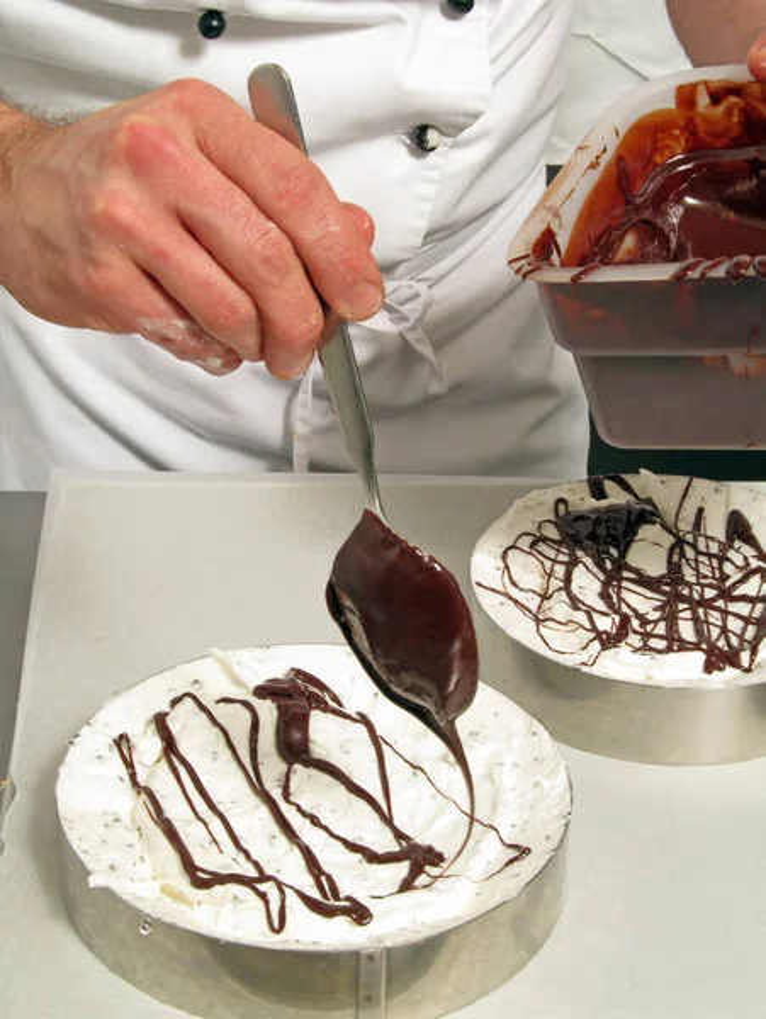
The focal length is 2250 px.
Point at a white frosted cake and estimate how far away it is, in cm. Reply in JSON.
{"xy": [308, 804], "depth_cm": 74.9}
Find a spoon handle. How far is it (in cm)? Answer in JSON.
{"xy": [337, 330], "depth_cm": 70.2}
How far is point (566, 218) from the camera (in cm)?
79.2
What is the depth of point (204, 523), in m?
0.943
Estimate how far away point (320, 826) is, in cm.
73.8
